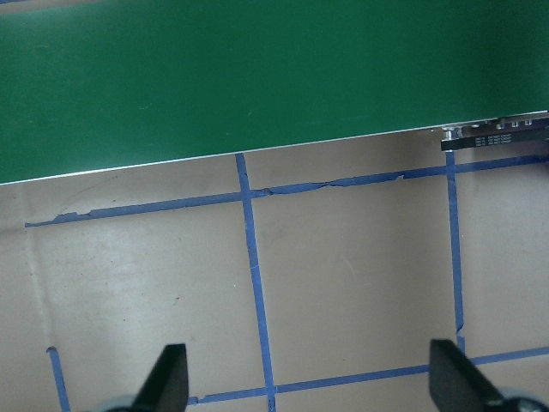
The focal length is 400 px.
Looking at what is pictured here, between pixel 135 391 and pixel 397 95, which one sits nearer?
pixel 397 95

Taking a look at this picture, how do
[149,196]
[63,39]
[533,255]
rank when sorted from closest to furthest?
1. [63,39]
2. [149,196]
3. [533,255]

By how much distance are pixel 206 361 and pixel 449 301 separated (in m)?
0.302

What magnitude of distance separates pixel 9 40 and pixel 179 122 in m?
0.168

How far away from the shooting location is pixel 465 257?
1.563ft

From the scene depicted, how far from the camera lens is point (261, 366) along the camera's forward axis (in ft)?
1.586

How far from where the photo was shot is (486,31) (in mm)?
374

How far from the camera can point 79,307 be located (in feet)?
1.523

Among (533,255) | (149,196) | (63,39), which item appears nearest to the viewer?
(63,39)

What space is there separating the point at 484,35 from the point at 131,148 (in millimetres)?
346

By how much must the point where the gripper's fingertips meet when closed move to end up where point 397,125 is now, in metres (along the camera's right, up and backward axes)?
(0.103, 0.133, -0.216)

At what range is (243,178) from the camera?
0.452 meters

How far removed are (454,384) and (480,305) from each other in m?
0.416

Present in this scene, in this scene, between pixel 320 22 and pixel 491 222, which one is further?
pixel 491 222

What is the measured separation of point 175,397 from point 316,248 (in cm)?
34.9

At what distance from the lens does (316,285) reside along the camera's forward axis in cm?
47.3

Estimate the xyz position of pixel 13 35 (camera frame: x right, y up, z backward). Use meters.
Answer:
(-0.237, 0.153, -0.356)

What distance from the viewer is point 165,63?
363 millimetres

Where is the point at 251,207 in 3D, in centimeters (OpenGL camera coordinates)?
(-2.8, -0.1, -45.7)

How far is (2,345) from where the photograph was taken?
1.529 feet

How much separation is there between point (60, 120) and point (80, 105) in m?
0.023

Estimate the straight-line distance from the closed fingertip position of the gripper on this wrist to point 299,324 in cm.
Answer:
32.9

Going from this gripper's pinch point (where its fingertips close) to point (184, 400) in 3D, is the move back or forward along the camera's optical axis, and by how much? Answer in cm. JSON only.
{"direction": "back", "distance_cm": 2.0}

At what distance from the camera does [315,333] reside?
48.1cm

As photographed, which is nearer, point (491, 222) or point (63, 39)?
point (63, 39)

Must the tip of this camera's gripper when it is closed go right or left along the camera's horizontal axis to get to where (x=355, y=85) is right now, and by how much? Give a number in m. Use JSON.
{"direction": "right", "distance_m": 0.062}

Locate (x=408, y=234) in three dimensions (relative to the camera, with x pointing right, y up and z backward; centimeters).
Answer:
(15.6, -3.4, -47.0)
